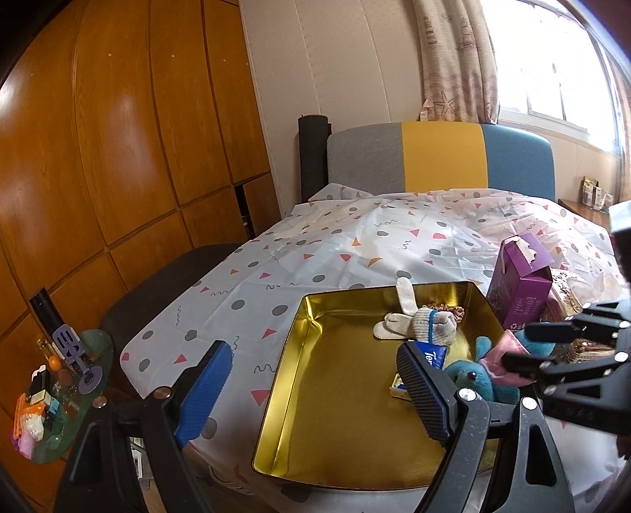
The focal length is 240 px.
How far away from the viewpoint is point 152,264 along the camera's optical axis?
0.829 metres

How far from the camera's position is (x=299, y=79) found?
47.19 inches

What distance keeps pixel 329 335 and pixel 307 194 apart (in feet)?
3.487

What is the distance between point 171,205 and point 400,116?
1.221 meters

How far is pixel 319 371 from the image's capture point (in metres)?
0.300

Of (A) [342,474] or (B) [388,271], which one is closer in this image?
(A) [342,474]

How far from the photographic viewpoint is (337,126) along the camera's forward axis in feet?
4.171

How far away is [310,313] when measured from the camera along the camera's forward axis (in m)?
0.388

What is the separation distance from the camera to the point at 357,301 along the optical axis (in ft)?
1.239

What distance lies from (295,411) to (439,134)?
1.118 metres

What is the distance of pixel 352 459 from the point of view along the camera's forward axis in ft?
0.590

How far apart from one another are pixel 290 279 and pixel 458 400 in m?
0.487

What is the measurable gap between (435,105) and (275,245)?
3.493 feet

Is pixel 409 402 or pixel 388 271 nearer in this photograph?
pixel 409 402

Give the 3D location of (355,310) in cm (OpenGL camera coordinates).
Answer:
(6.5, -8.7, -38.5)

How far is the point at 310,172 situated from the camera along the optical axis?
1.258 m

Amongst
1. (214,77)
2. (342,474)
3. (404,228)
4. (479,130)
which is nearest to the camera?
(342,474)

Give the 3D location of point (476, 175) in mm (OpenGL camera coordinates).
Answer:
(682, 361, -831)

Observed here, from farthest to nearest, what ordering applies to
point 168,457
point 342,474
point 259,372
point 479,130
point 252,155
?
point 252,155
point 479,130
point 259,372
point 342,474
point 168,457

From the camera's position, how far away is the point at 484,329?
0.903ft

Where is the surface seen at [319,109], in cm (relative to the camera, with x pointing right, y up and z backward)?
(2.6, 87.8, -125.6)

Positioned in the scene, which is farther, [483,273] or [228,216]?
[228,216]

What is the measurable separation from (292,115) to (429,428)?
1.598 metres
